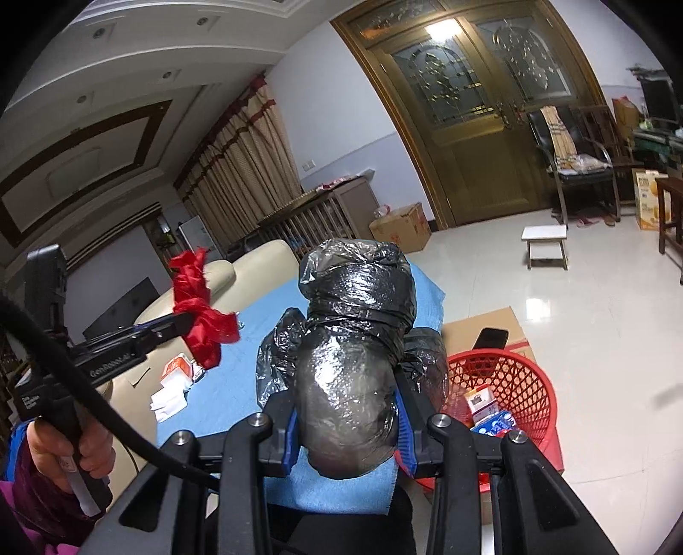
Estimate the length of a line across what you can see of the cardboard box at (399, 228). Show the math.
Actual size ≈ 43.8 cm
Edge pixels: (393, 210), (408, 252)
Apparent size = √((408 − 393)² + (252 − 210)²) = 45 px
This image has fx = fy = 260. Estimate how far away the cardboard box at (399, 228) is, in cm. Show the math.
Depth = focal length × actual size / apparent size = 260 × 43.8 / 45 = 253.1 cm
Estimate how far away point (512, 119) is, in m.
1.579
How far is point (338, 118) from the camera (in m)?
2.362
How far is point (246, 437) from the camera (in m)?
0.069
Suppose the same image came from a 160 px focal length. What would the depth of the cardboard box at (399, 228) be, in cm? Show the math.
Depth = focal length × actual size / apparent size = 160 × 43.8 / 45 = 155.7 cm
